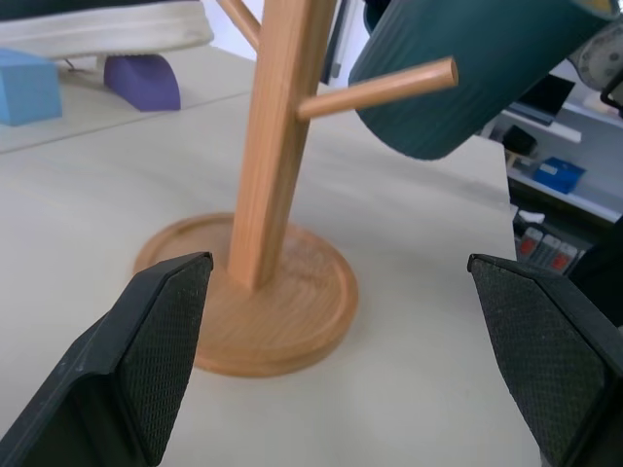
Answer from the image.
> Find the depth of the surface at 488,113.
It's about 7.2 inches away.
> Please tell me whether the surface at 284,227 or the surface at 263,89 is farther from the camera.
I'd go with the surface at 284,227.
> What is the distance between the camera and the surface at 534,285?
It's 3.0 inches away.
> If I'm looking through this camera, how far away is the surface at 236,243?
I'd estimate 7.9 inches.
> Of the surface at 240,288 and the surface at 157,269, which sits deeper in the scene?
The surface at 240,288 is more distant.
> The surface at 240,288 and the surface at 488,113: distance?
About 6.0 inches, straight-line.
